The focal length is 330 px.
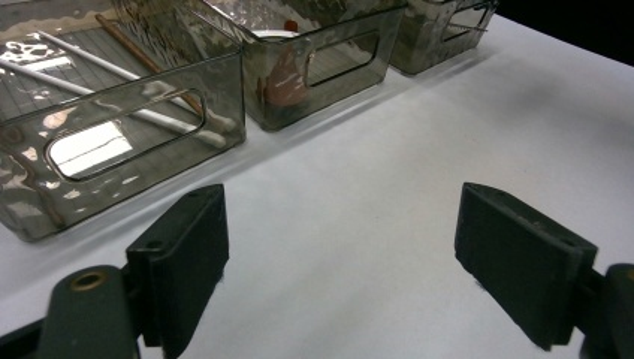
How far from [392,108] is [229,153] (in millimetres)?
158

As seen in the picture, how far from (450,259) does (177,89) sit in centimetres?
19.3

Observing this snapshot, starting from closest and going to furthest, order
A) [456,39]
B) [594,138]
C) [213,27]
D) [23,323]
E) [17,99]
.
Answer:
[23,323] < [213,27] < [17,99] < [594,138] < [456,39]

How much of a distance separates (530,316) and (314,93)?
0.224m

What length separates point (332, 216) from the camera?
0.216m

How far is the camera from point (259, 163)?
0.791 feet

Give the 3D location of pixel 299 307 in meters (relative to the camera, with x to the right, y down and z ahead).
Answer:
(-0.009, 0.068, 0.174)

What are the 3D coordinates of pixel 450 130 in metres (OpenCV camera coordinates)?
(0.121, -0.045, 0.293)

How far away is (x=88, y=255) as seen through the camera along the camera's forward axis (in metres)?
0.181

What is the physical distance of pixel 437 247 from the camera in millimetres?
208

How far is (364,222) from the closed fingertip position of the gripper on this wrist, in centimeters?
10.7

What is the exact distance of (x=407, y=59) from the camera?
33.7cm

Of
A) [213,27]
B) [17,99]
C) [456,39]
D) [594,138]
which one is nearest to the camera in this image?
[213,27]

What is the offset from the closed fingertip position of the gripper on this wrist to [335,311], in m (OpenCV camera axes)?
(0.001, 0.063, 0.061)

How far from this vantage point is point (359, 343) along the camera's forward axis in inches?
6.48

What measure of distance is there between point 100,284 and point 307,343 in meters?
0.124

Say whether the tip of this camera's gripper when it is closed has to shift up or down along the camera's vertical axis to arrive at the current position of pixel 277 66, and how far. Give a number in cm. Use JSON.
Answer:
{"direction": "up", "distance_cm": 8.5}

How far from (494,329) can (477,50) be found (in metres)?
0.360

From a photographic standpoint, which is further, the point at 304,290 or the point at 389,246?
the point at 389,246

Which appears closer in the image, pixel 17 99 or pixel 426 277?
pixel 426 277

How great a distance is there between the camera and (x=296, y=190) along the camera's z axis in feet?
0.747

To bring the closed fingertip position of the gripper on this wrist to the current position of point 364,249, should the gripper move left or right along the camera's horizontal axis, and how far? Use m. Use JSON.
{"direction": "right", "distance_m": 0.020}

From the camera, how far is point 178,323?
0.068m

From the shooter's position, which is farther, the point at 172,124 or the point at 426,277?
the point at 172,124

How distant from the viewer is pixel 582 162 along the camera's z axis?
0.925 ft

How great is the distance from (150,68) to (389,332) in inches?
11.44

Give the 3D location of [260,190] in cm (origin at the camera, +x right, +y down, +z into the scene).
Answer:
(-3.8, 0.7, 22.4)
